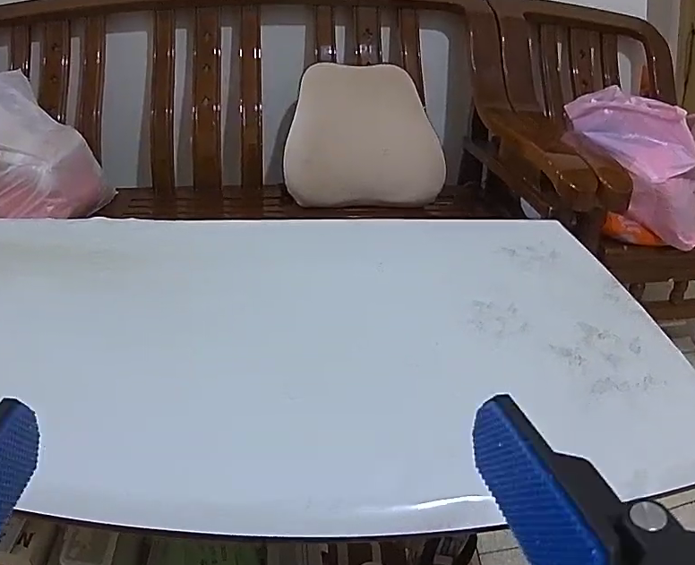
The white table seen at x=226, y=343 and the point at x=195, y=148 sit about 1.1 m from each other.
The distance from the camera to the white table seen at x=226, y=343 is 0.5 m.
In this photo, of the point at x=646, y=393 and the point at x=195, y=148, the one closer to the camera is the point at x=646, y=393.
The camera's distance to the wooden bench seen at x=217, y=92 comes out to 1.4 m.
